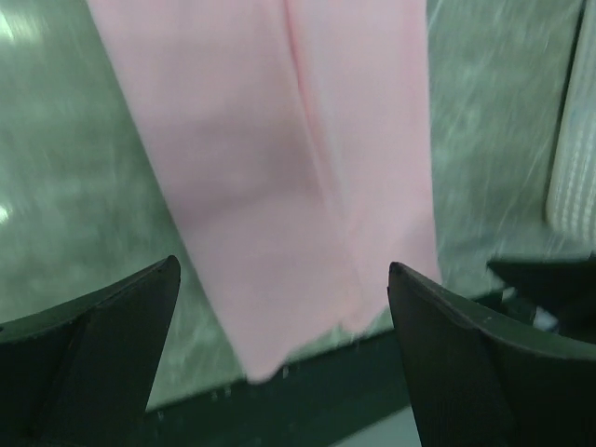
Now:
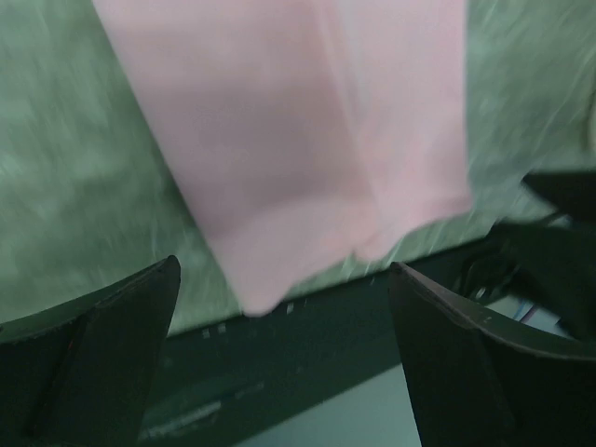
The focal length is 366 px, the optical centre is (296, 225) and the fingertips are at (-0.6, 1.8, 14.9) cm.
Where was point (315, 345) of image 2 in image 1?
[307, 404]
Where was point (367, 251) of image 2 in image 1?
[351, 323]
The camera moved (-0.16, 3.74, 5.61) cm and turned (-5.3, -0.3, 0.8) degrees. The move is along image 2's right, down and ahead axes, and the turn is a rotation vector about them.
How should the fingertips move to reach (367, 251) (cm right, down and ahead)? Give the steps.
In image 1: (351, 323)
Lens distortion: small
With the camera's turn undone = (351, 323) rotated by (5.3, 0.3, -0.8) degrees = (353, 287)
Shift in y = 287 - 251 = 36 px
Pixels from centre = 287 - 225 = 62 px
Depth = (focal length * move down - pixels from centre * move ahead) / shift = (366 * 3.74 - 62 * 5.61) / 36 = (1368.84 - 347.82) / 36 = 1021.02 / 36 = 28.4 cm
Right of the camera = (x - centre x) * depth / focal length = (367 - 296) * 28.4 / 366 = 5.5 cm
Down from the camera = (y - centre y) * depth / focal length = (251 - 225) * 28.4 / 366 = 2.0 cm
Offset = (right, down, depth) - fingertips = (5.5, 2.0, 28.4) - (-0.6, 1.8, 14.9) = (6.1, 0.2, 13.5) cm
Between the fingers? no
